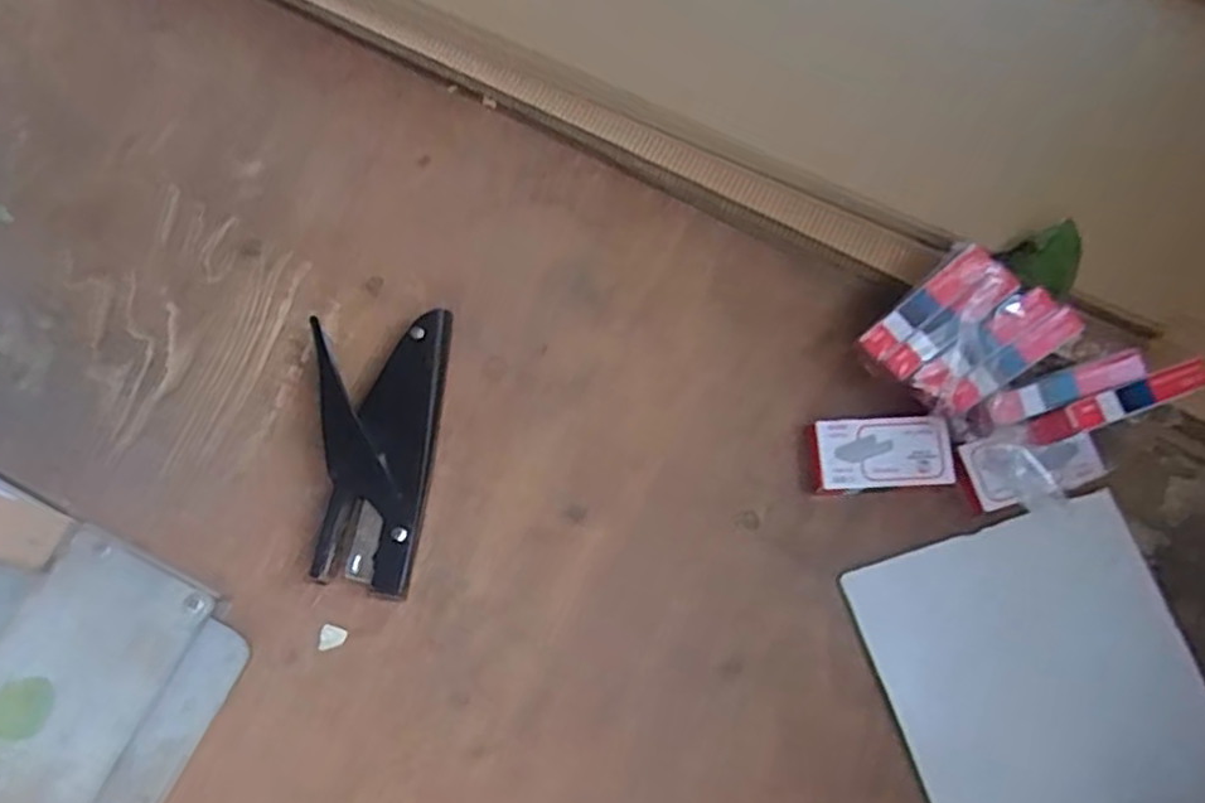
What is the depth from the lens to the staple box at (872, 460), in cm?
43.9
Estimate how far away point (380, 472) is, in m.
0.416
